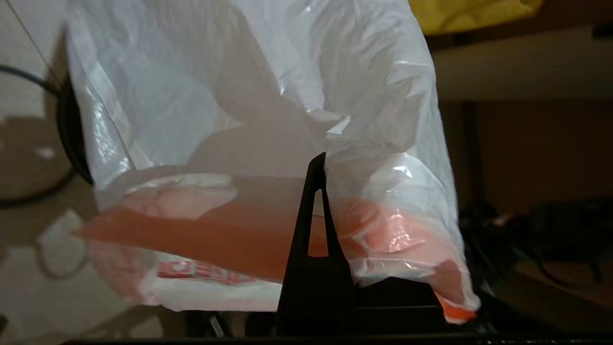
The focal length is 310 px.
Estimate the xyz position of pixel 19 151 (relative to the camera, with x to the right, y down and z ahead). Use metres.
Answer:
(-0.560, -0.051, 0.596)

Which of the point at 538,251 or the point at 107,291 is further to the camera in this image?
the point at 107,291

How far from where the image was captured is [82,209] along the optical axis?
654 mm

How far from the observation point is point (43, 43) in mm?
602

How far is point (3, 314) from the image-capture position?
1.998 feet

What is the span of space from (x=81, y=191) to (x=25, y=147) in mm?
126

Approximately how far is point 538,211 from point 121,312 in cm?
89.4

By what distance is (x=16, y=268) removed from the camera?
1.984ft

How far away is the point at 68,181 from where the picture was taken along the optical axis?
64.0 centimetres

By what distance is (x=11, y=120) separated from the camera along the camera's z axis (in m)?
0.587

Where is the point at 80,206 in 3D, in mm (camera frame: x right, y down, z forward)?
(-483, 62, 653)

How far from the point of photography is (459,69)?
0.820 meters

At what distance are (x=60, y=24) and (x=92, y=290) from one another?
56.3cm

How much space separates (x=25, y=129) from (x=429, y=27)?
92.4 cm

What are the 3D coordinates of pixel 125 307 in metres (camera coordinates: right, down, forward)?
(-0.439, 0.314, 0.738)

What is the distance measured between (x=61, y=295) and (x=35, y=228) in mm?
158

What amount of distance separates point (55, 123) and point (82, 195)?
15.4 centimetres

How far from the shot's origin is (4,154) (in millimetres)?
584

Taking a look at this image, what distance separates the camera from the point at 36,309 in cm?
63.8
